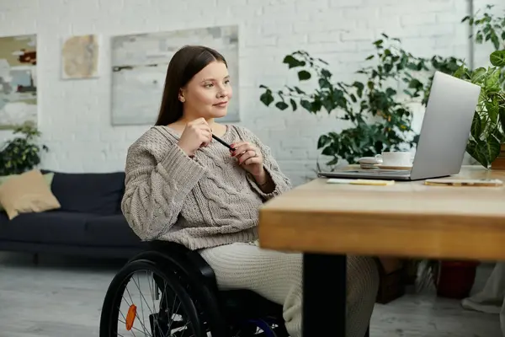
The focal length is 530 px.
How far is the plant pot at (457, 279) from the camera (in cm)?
286.7
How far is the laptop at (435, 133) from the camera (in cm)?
113.5
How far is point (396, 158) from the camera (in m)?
1.487
